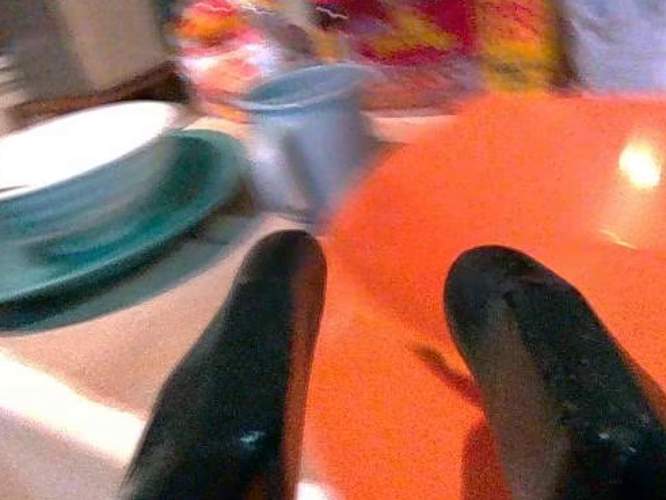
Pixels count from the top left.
(1) Tell me how far into the scene the point at (417, 48) sits, measured from the camera. I need it in meters.
Solution: 0.421m.
(2) Tell which is farther away: the point at (445, 470) or the point at (210, 35).
Solution: The point at (210, 35).
(3) Estimate how far from the lens the point at (475, 285) is. I need it in meters.
Solution: 0.089m.
